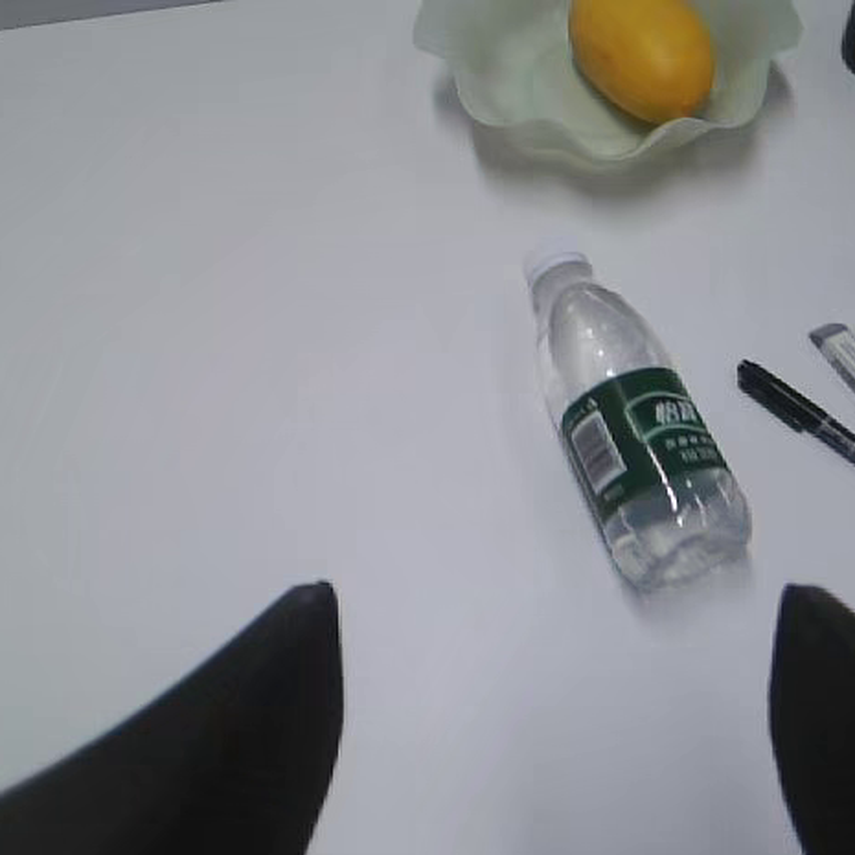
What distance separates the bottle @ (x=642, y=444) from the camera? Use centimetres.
34.9 centimetres.
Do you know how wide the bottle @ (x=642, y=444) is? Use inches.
2.2 inches.
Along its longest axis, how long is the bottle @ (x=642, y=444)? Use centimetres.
16.1 centimetres.
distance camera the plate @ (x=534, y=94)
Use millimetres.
536 millimetres.
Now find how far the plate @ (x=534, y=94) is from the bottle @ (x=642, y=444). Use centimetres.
27.7 centimetres.
